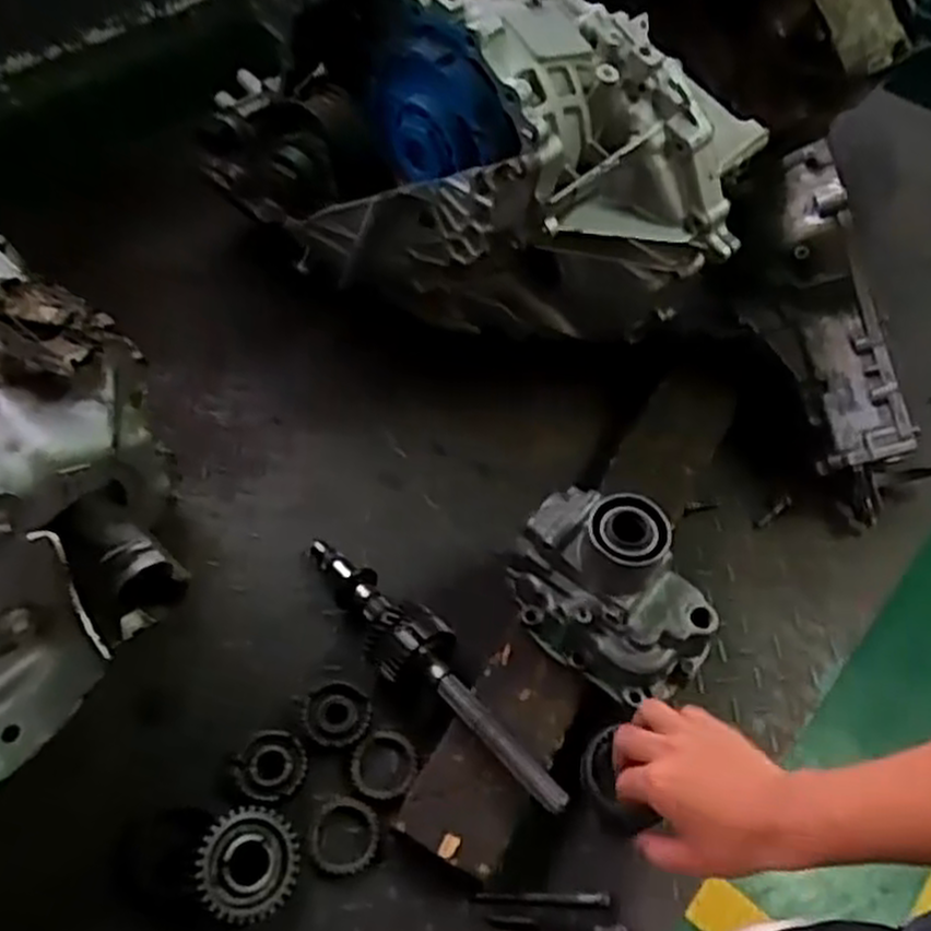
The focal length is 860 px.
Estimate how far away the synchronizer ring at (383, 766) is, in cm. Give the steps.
Edge pixels: (383, 730), (383, 802)
Real size ≈ 6.0 cm
Size in pixels = 802 − 730 = 72 px
Depth = focal length × real size ÷ size in pixels = 860 × 6.0 ÷ 72 = 71.7 cm
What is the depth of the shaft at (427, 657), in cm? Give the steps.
Edge pixels: (315, 539), (562, 811)
Real size ≈ 31.4 cm
Size in pixels = √((562 − 315)² + (811 − 539)²) = 367 px
Depth = focal length × real size ÷ size in pixels = 860 × 31.4 ÷ 367 = 73.6 cm
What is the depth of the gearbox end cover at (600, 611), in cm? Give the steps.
Edge pixels: (554, 493), (662, 699)
Real size ≈ 19.0 cm
Size in pixels = √((662 − 554)² + (699 − 493)²) = 233 px
Depth = focal length × real size ÷ size in pixels = 860 × 19.0 ÷ 233 = 70.1 cm
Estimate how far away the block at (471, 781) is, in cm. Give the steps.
Edge pixels: (554, 662), (436, 856)
Real size ≈ 18.8 cm
Size in pixels = √((554 − 436)² + (856 − 662)²) = 227 px
Depth = focal length × real size ÷ size in pixels = 860 × 18.8 ÷ 227 = 71.2 cm
